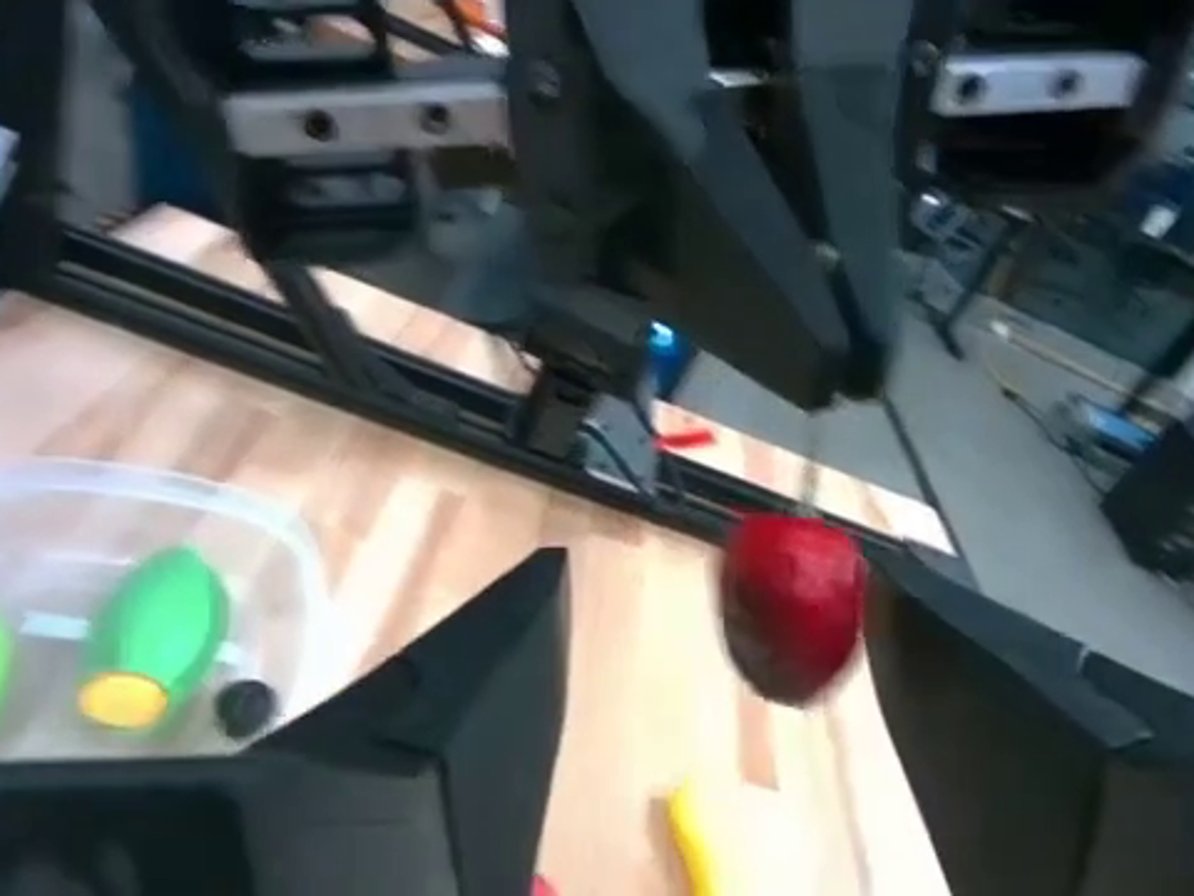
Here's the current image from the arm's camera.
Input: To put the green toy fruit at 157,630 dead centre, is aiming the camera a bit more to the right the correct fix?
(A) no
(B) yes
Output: A
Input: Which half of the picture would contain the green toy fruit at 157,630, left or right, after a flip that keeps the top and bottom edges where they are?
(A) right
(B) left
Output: A
